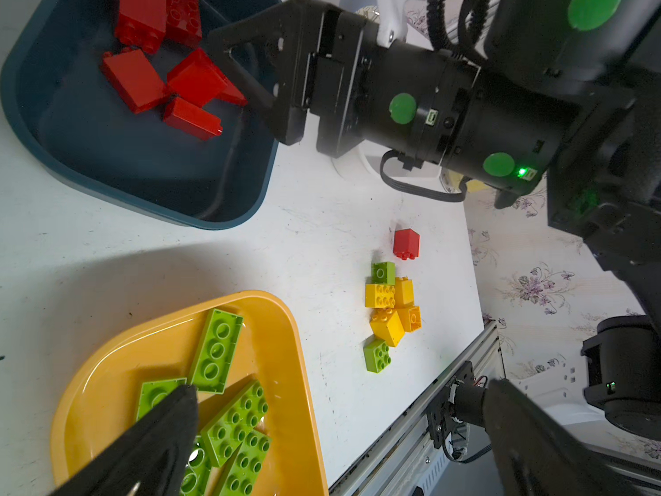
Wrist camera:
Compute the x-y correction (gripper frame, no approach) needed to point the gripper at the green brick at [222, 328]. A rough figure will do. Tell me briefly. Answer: Shift 11 cm to the left and 12 cm down.
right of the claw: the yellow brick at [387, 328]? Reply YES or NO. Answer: YES.
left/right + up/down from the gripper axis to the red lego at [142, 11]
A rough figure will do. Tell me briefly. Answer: Move 16 cm to the left and 13 cm up.
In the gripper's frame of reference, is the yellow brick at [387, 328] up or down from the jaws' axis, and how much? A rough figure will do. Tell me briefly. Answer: Go 22 cm down.
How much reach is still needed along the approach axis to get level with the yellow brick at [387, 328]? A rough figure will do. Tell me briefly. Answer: 26 cm from the fingertips.
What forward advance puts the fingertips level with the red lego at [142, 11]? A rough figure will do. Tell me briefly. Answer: Close to 23 cm.
